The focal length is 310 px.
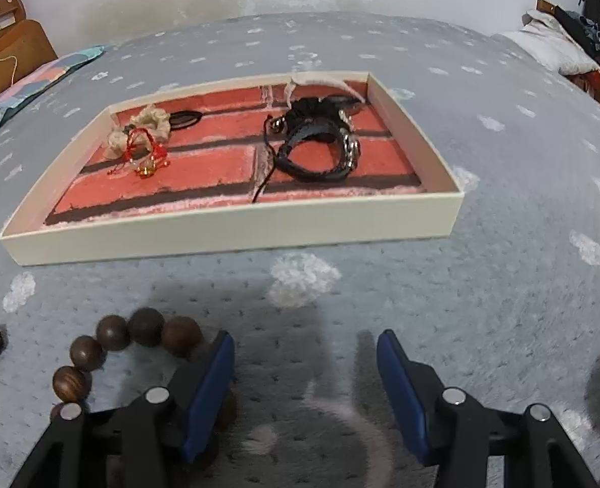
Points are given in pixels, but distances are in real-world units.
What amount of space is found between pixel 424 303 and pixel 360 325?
0.118 ft

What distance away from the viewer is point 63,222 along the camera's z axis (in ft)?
0.695

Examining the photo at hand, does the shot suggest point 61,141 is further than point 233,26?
No

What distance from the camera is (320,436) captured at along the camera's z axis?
105 mm

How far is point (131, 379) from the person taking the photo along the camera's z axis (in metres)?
0.123

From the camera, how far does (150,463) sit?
0.049 metres

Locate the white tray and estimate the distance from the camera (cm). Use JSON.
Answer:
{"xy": [227, 231], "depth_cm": 16.4}

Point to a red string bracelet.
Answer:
[141,149]

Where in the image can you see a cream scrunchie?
(146,122)

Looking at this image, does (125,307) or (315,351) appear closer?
(315,351)

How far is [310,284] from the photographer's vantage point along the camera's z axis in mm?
160

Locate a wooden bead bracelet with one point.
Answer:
(141, 331)

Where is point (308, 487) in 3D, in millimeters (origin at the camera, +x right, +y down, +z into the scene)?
(3, 90, 90)

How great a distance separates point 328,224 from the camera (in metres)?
0.165

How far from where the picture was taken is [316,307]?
0.149m

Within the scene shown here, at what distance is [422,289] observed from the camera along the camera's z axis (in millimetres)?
152

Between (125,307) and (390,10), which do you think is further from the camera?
(390,10)

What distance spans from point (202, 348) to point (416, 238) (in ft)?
0.433

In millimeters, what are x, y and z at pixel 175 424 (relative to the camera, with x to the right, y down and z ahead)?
(-32, 46, 66)

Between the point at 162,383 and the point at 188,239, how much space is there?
7.9cm

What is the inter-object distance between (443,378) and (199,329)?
0.362ft
